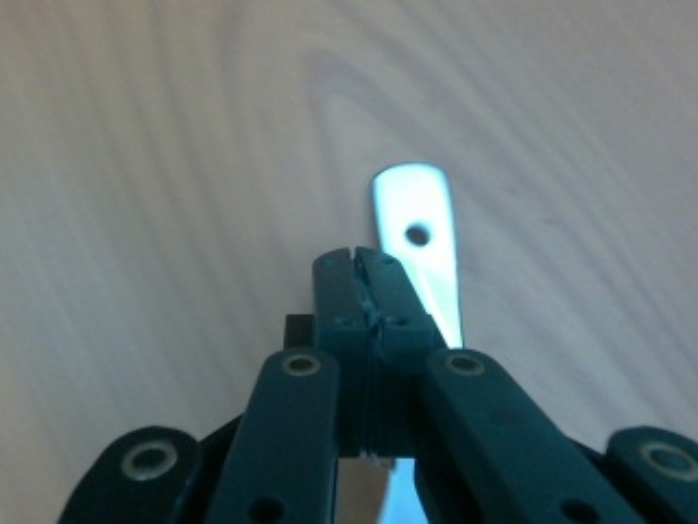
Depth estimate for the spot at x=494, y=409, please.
approx. 6.2 cm
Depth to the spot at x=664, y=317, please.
approx. 11.4 cm
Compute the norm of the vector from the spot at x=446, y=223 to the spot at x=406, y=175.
approx. 1.6 cm
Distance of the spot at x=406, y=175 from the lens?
approx. 12.1 cm
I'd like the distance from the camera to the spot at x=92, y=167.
approx. 12.7 cm
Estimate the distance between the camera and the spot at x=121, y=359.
approx. 11.8 cm
